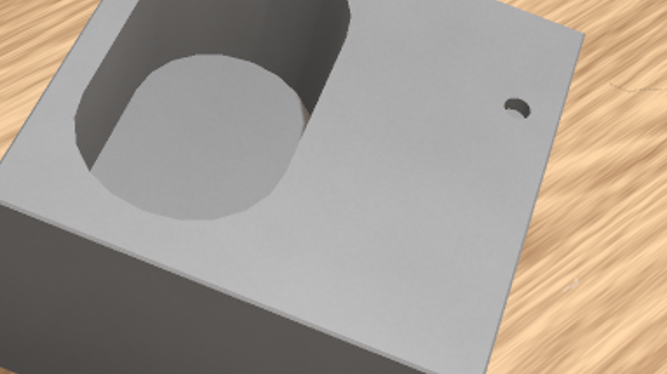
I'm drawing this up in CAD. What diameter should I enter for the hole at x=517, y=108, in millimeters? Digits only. 5
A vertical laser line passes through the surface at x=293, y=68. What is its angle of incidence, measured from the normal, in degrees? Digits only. 90
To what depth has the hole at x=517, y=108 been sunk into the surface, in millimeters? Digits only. 3
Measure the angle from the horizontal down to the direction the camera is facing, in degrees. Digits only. 51
